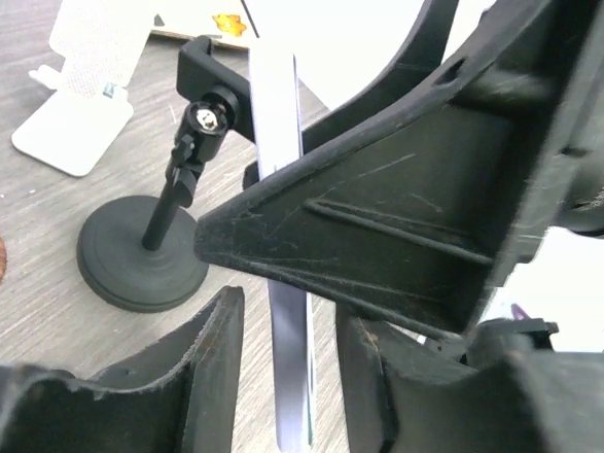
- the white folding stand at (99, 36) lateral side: Left
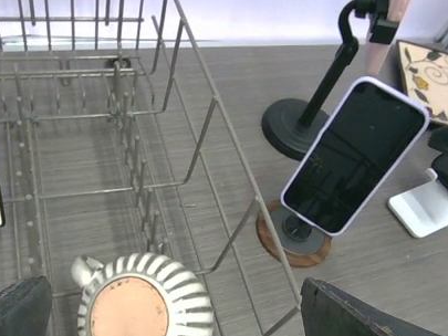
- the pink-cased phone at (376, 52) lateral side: Right
